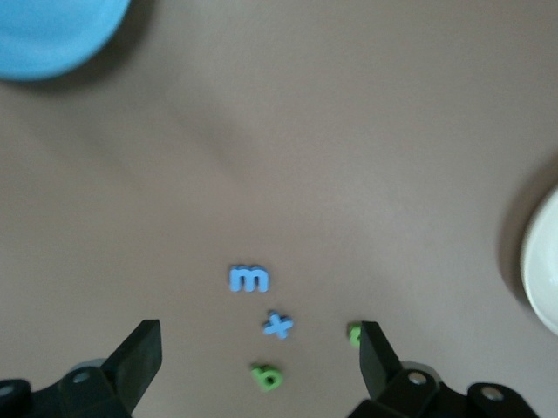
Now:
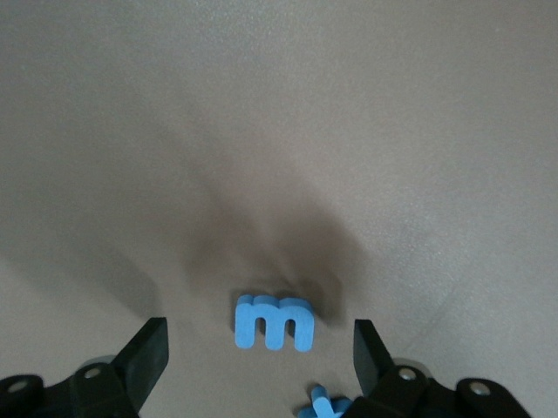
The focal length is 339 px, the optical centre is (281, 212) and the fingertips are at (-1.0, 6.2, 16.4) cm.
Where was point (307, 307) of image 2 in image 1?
[265, 270]
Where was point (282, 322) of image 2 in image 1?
[252, 278]
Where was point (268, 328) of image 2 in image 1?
[246, 281]
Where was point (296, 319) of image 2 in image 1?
[259, 276]
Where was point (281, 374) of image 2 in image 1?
[252, 305]
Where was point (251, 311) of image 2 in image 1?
[237, 273]
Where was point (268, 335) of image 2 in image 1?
[246, 284]
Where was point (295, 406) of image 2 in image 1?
[261, 322]
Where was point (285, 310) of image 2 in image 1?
[254, 272]
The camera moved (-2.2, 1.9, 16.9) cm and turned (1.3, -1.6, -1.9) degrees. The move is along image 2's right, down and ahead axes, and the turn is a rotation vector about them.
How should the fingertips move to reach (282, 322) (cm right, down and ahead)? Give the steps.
Match in image 1: (252, 278)
Lens distortion: small
Corrected for the turn = (252, 278) rotated by (-1.3, 1.6, 1.9) degrees = (259, 285)
Parallax in y = 285 - 322 = -37 px
Pixels from centre = 285 - 212 = 73 px
Depth = (focal length * move down - pixels from centre * move ahead) / parallax = (339 * 1.9 - 73 * 16.9) / (-37) = (644.1 - 1233.7) / (-37) = -589.6 / (-37) = 15.9 cm
Right of the camera = (x - centre x) * depth / focal length = (282 - 281) * 15.9 / 339 = 0.0 cm
Down from the camera = (y - centre y) * depth / focal length = (322 - 212) * 15.9 / 339 = 5.2 cm
Offset = (right, down, depth) - fingertips = (0.0, 5.2, 15.9) - (-1.0, 6.2, 16.4) = (1.0, -1.0, -0.5) cm
Between the fingers? maybe
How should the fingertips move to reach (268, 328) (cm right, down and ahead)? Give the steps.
Match in image 1: (246, 281)
Lens distortion: small
Corrected for the turn = (246, 281) rotated by (-1.3, 1.6, 1.9) degrees = (253, 288)
Parallax in y = 288 - 328 = -40 px
Pixels from centre = 288 - 212 = 76 px
Depth = (focal length * move down - pixels from centre * move ahead) / parallax = (339 * 1.9 - 76 * 16.9) / (-40) = (644.1 - 1284.4) / (-40) = -640.3 / (-40) = 16.0 cm
Right of the camera = (x - centre x) * depth / focal length = (268 - 281) * 16.0 / 339 = -0.6 cm
Down from the camera = (y - centre y) * depth / focal length = (328 - 212) * 16.0 / 339 = 5.5 cm
Offset = (right, down, depth) - fingertips = (-0.6, 5.5, 16.0) - (-1.0, 6.2, 16.4) = (0.4, -0.7, -0.4) cm
Between the fingers? yes
